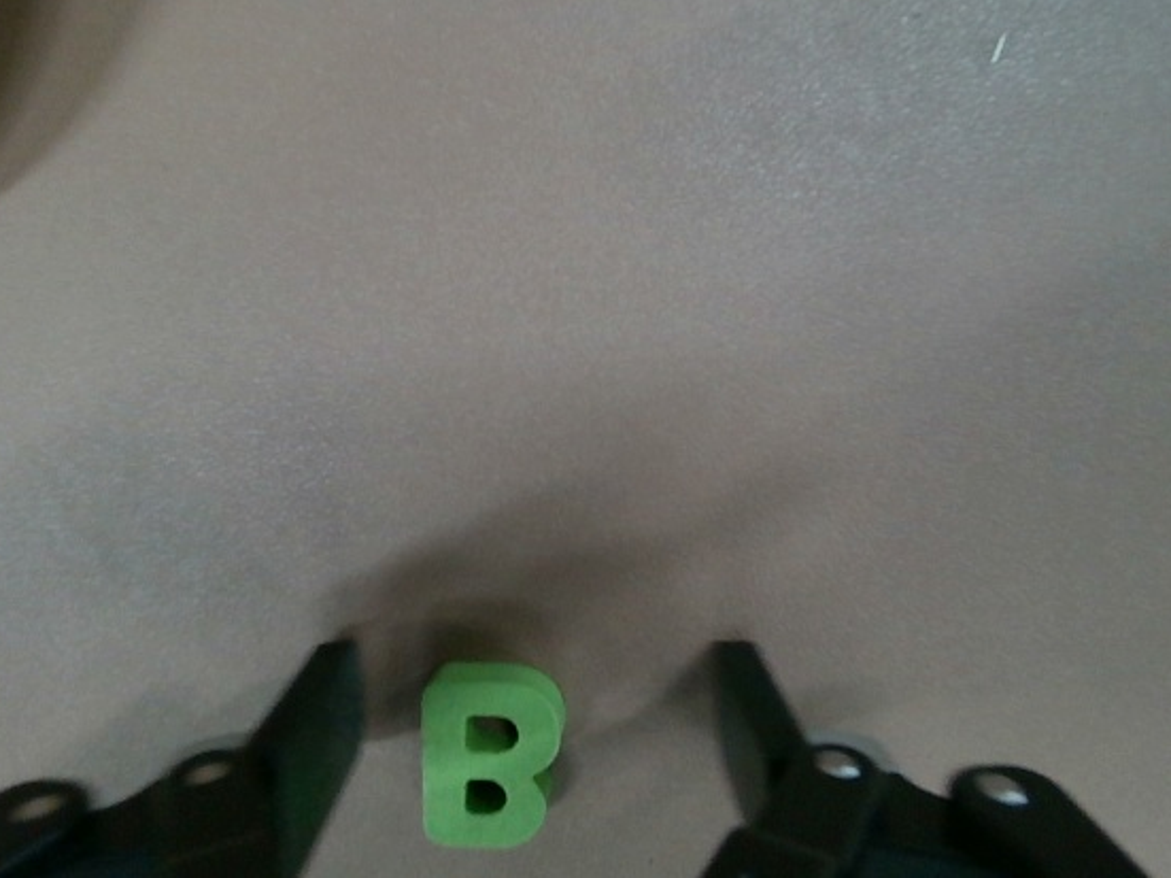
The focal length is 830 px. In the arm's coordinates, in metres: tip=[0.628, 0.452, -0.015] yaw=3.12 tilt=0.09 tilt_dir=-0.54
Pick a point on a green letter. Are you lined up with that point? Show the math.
Green letter: at (491, 717)
Where the gripper would land: (535, 670)
Gap right in the picture ≈ -0.006 m
Gap up in the picture ≈ -0.002 m
Picture right, in the arm's axes = (cos(yaw), sin(yaw)) = (cos(3.12), sin(3.12)) = (-1.000, 0.022)
Picture up, in the arm's axes = (-sin(yaw), cos(yaw)) = (-0.022, -1.000)
Move = gap right · picture right + gap up · picture up = -0.006 · (-1.000, 0.022) + (-0.002) · (-0.022, -1.000) = (0.006, 0.002) m
New position = tip + move = (0.628, 0.452) + (0.006, 0.002) = (0.634, 0.454) m
Length of the move = √(0.006² + 0.002²) = 0.006 m
Lined up (within 0.02 m)? 0.006 < 0.02, so yes
